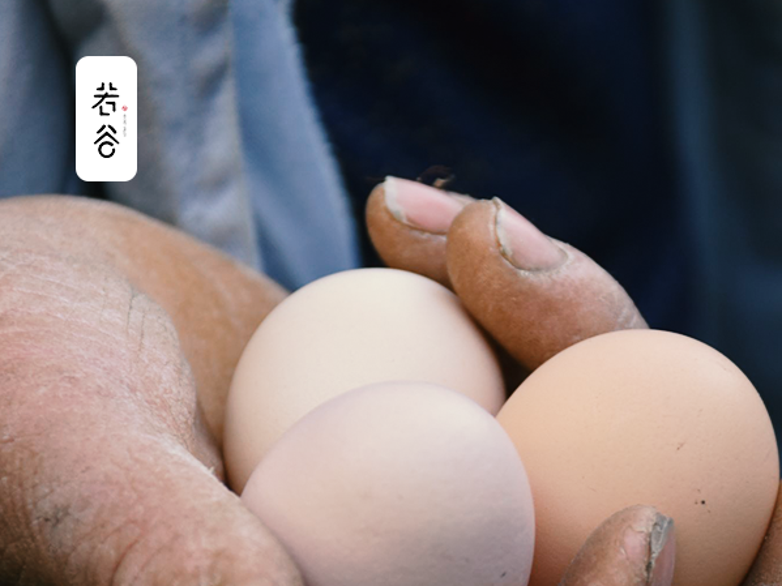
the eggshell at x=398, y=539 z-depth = 20 cm.
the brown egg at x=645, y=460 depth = 22 cm.
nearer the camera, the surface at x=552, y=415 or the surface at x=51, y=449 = The surface at x=51, y=449.
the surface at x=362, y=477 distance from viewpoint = 20 cm.
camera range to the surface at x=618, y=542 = 20 cm.
